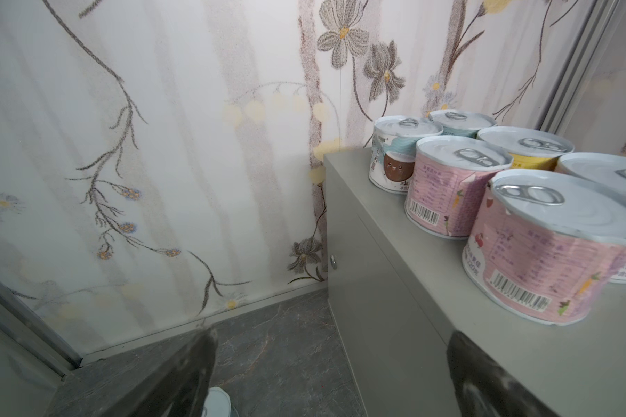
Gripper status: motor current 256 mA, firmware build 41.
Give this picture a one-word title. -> Cans
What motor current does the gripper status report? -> The reported motor current is 256 mA.
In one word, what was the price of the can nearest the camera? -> Unknown
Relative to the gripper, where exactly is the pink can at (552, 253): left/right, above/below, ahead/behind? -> Right by 11.6 cm, up by 1.3 cm and forward by 3.4 cm
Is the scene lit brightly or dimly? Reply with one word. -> Dimly
